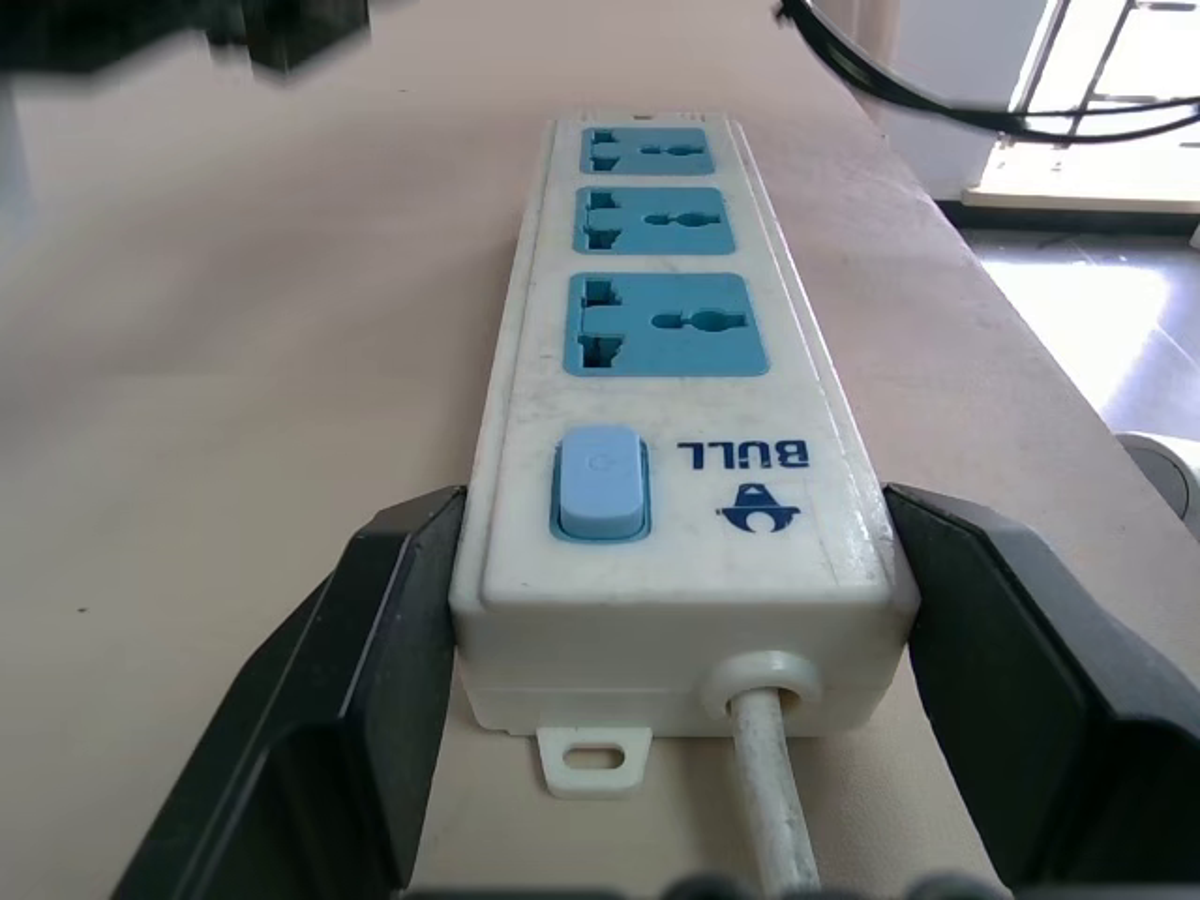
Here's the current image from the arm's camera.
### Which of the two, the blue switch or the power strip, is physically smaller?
The blue switch.

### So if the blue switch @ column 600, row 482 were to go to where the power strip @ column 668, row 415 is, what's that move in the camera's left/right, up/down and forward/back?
1.0 cm right, 1.0 cm up and 1.5 cm forward.

